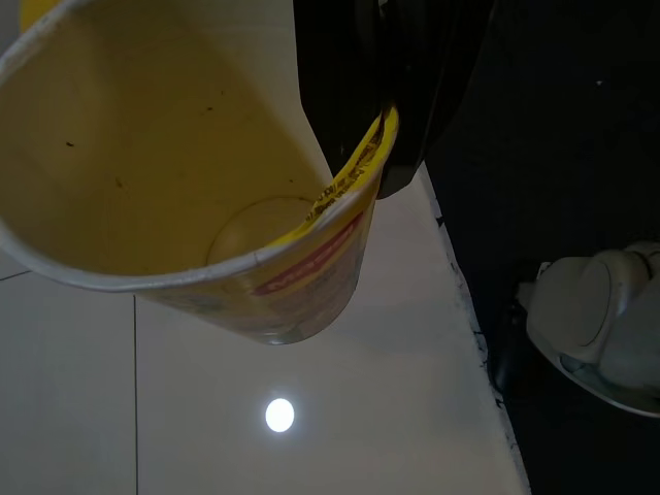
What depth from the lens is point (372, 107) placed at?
6.9cm

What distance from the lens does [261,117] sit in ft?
0.400

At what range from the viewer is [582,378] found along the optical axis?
261 millimetres

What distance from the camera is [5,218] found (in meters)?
0.066

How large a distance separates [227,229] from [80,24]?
0.259ft

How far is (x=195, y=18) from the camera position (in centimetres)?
9.2

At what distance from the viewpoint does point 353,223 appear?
2.56 inches

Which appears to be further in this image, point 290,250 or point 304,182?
point 304,182

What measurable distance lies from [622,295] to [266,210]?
21.0 centimetres

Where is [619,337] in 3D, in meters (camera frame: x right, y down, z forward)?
(0.163, 0.047, 0.228)

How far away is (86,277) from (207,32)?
66 mm

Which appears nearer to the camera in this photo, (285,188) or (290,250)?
(290,250)

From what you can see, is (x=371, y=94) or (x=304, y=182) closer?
(x=371, y=94)

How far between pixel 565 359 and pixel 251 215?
0.236 meters

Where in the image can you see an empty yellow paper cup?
(187, 166)

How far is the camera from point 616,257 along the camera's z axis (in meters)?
0.249

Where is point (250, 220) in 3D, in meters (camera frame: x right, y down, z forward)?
(-0.030, -0.013, 0.151)

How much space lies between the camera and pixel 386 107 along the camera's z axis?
0.218 feet
